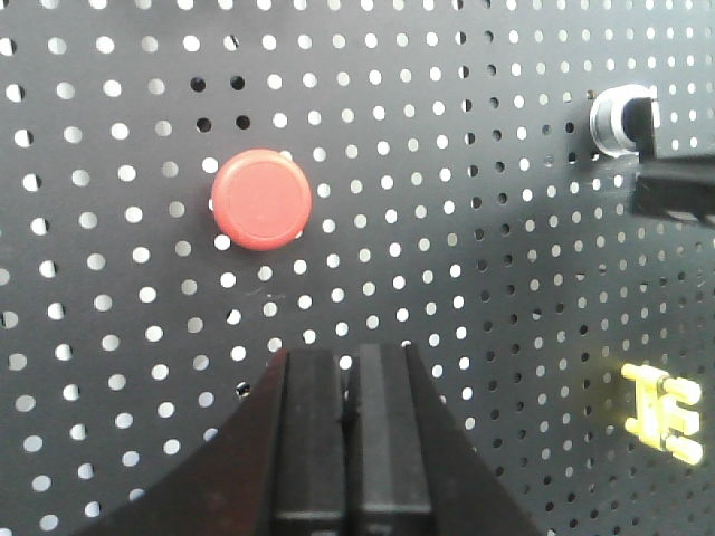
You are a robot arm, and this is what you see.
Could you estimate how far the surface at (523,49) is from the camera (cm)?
about 27.8 centimetres
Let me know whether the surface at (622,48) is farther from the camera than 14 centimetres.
yes
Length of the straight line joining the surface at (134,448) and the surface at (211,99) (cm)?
about 14.3 centimetres
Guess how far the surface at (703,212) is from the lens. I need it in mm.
about 213 millimetres
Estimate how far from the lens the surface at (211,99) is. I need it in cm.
about 22.2 centimetres
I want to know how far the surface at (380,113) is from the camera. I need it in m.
about 0.251 metres
